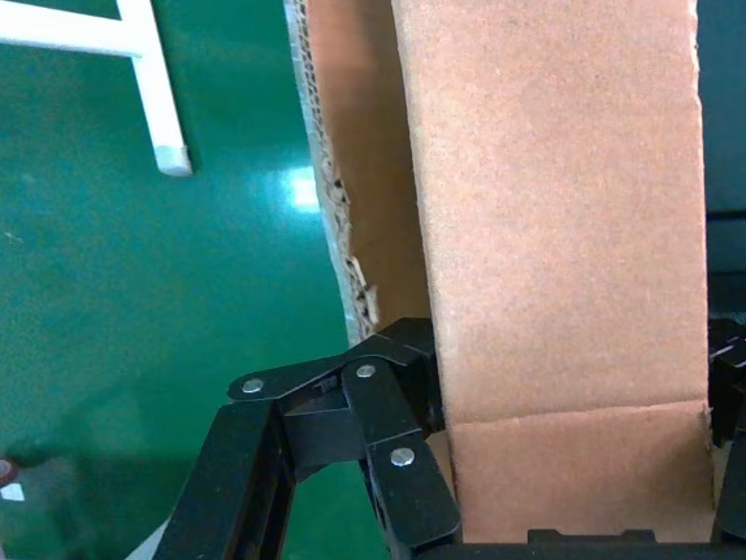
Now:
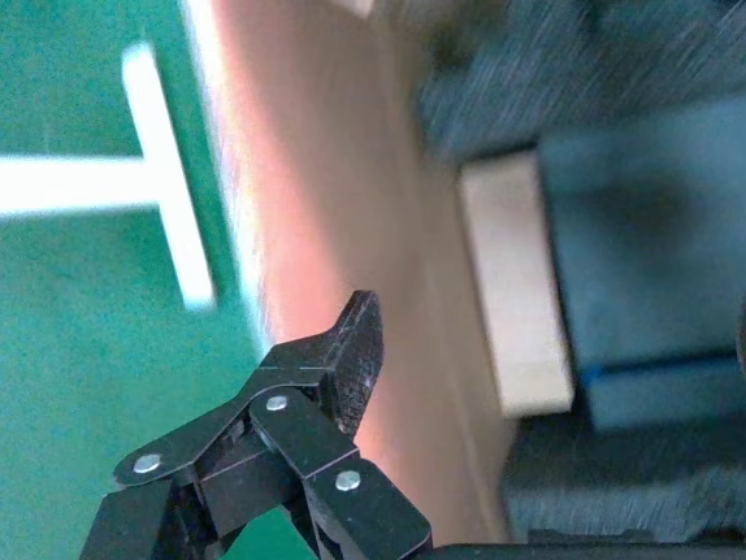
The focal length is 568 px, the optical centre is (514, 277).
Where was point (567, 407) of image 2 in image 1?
hidden
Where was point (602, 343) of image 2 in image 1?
hidden
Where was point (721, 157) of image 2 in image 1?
[731, 16]
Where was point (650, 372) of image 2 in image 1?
hidden
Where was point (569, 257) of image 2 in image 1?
hidden
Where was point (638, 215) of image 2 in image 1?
hidden
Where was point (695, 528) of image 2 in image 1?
hidden
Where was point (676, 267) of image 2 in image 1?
hidden
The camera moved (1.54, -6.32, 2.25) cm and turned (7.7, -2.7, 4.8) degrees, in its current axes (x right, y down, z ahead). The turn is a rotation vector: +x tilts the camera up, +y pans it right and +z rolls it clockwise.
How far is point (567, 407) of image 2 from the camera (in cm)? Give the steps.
Same point in image 1: hidden, so can't triangulate
Depth ≈ 45.2 cm
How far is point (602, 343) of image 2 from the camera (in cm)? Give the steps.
Same point in image 1: hidden, so can't triangulate
Depth ≈ 45.6 cm
